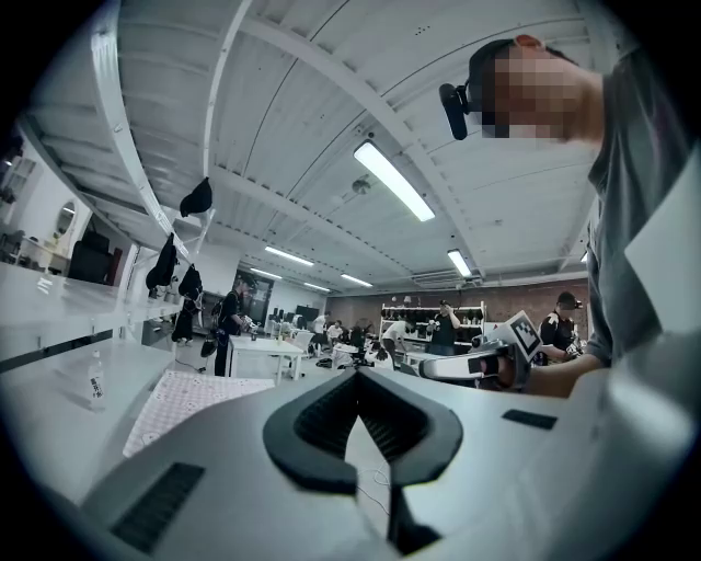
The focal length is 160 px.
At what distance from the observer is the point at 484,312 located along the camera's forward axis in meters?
3.04

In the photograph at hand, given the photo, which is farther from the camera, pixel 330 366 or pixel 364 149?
pixel 330 366

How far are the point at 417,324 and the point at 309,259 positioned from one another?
3243mm

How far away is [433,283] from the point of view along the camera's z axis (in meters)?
3.88

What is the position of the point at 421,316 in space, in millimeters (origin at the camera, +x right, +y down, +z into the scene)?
(1758, 847, 3942)

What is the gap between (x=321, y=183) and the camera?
6.513 ft

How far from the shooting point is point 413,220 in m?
2.37

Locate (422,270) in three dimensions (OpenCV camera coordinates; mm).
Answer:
(1751, -307, 3893)

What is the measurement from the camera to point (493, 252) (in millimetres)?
2553

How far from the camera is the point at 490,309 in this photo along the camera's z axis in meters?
3.07

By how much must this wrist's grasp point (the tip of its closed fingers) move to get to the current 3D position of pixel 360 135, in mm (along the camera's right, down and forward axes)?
(86, -1485, 1185)

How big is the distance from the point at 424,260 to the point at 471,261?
1.02 m

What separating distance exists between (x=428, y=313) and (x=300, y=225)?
3523 mm

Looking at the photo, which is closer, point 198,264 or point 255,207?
point 255,207

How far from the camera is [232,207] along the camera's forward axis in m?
2.59

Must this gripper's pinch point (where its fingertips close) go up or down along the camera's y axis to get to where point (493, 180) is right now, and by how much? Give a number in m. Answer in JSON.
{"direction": "up", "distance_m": 1.213}

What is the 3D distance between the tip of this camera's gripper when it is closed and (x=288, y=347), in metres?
2.07

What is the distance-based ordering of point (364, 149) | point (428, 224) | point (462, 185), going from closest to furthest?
point (364, 149)
point (462, 185)
point (428, 224)

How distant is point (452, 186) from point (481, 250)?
165.4 cm

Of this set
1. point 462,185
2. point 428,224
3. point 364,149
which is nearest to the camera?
point 364,149

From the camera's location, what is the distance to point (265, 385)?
0.93 meters

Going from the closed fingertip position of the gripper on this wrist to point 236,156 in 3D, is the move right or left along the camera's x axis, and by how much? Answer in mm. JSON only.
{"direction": "left", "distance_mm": 1475}

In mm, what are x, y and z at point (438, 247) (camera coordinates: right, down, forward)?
(1647, -670, 2877)

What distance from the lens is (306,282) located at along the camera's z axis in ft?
14.11

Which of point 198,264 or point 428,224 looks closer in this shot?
point 428,224

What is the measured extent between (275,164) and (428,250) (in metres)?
2.94

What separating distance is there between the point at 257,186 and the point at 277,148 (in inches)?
30.49
